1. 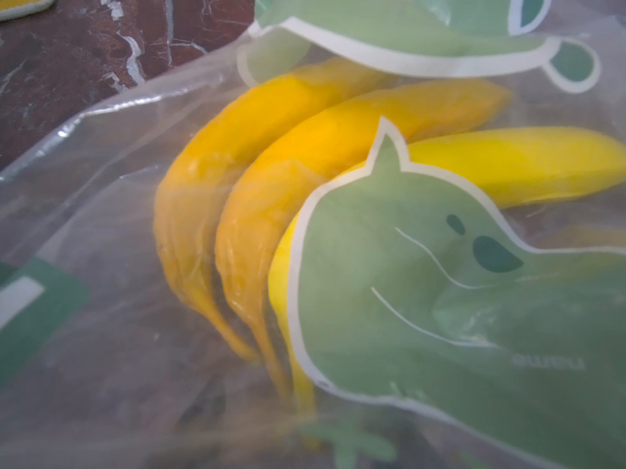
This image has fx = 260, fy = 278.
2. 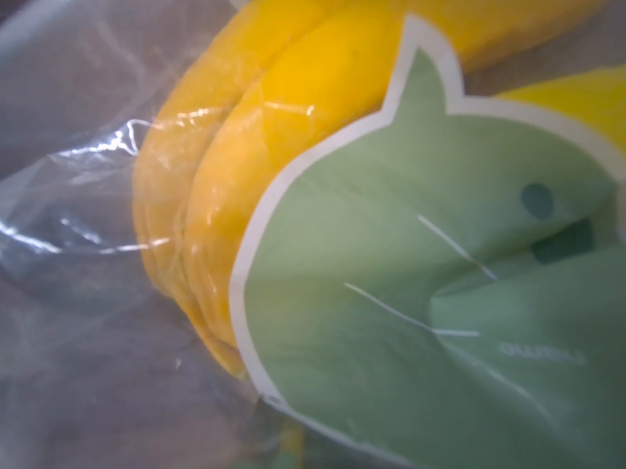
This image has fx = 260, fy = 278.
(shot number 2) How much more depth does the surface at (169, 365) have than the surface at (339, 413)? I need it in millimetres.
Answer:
Around 32 mm, I think.
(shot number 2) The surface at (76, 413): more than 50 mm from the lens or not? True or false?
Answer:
True.
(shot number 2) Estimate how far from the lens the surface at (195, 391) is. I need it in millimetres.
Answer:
Estimated at 109 mm.
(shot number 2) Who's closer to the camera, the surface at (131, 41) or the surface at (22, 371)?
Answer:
The surface at (22, 371), I think.
